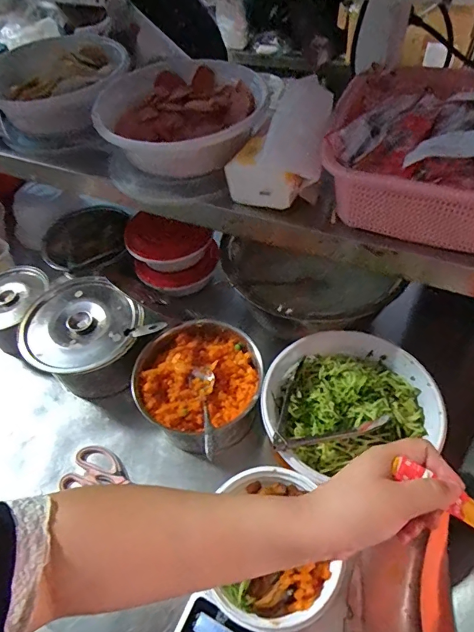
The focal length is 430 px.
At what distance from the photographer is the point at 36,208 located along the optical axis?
38.60 inches

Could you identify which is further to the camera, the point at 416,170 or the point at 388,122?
the point at 388,122

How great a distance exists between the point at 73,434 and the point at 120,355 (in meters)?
0.175

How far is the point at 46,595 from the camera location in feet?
1.076

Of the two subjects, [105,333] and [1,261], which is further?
[1,261]

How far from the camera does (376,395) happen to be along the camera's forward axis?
0.622 meters

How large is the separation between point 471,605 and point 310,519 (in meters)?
0.138

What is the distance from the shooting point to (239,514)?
33.5cm

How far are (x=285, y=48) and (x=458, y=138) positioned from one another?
1.798 m

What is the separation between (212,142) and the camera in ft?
1.695

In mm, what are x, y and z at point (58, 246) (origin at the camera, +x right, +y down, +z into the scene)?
(-401, -156, 968)

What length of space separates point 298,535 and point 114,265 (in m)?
0.649

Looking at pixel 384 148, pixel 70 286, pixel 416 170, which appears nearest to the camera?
pixel 416 170

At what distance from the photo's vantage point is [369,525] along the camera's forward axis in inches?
12.78

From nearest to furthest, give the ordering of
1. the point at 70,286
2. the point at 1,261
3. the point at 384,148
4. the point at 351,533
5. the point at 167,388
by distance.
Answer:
1. the point at 351,533
2. the point at 384,148
3. the point at 167,388
4. the point at 70,286
5. the point at 1,261

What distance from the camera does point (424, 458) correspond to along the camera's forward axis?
36.0 cm

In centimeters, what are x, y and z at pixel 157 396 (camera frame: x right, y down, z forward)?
(-12.0, 12.3, 65.6)

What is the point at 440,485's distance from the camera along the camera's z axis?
0.336 metres

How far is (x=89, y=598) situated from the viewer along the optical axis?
338 millimetres

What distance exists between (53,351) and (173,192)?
0.333m

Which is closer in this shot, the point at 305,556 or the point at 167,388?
the point at 305,556

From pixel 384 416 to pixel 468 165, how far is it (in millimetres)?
331

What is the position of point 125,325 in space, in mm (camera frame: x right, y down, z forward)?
(-183, 15, 710)
